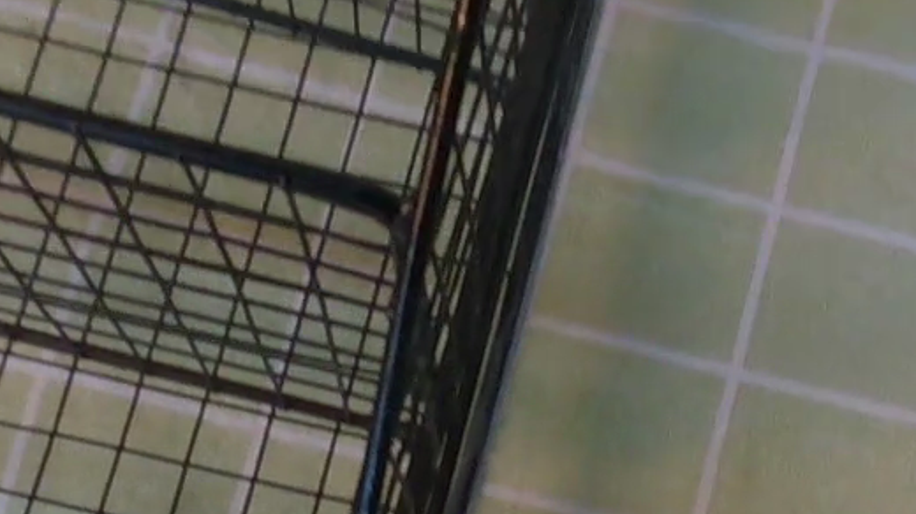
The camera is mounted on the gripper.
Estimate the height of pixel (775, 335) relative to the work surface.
0 mm
